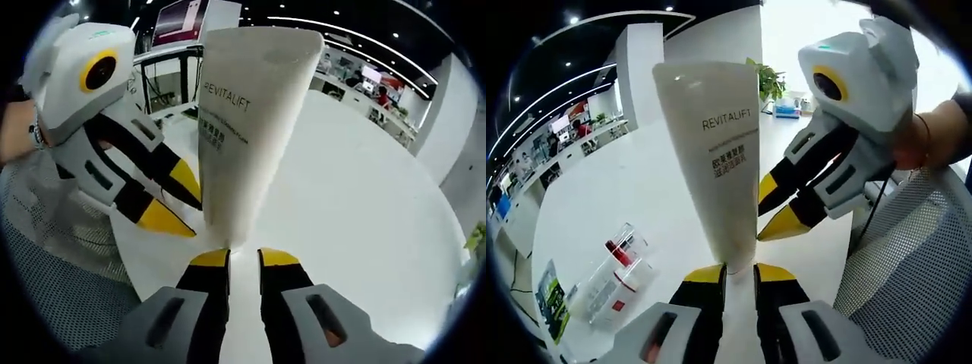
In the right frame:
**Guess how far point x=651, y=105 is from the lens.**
2163 mm.

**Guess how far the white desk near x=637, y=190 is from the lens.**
305 mm.

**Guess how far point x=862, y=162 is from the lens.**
81 mm.

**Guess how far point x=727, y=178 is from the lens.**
74 mm.

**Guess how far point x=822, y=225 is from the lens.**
209 mm.

